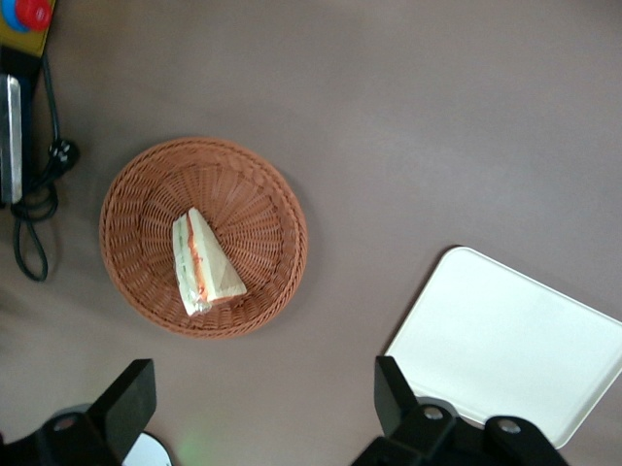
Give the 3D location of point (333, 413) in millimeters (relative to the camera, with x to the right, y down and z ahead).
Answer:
(35, 307, 658)

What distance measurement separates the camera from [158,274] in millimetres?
583

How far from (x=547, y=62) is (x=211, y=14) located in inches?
18.68

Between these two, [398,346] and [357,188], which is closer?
[357,188]

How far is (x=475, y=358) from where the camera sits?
2.074 feet

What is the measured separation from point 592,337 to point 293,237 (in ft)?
1.732

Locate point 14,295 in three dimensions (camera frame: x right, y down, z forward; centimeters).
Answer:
(-48.3, 9.3, 60.4)

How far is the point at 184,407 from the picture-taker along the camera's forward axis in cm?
65.4

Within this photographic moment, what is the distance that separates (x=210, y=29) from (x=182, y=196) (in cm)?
23.5

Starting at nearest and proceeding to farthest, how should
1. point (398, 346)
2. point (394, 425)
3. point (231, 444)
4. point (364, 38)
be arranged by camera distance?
point (394, 425)
point (364, 38)
point (398, 346)
point (231, 444)

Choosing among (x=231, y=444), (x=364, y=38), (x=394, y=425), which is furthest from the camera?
(x=231, y=444)

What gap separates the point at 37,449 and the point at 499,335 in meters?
0.660

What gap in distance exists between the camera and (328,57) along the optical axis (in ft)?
1.725

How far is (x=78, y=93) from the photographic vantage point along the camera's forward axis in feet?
1.754

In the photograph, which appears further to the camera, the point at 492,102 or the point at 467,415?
the point at 467,415

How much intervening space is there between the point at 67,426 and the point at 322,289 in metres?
0.513

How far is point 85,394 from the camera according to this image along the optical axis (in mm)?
647

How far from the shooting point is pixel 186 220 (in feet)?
1.763

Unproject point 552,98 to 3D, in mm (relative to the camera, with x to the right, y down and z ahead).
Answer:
(345, -202, 540)

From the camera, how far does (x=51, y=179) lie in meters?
0.546

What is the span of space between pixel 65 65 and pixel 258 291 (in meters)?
0.423

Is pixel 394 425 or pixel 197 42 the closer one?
pixel 394 425

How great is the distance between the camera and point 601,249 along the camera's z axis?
0.592 m
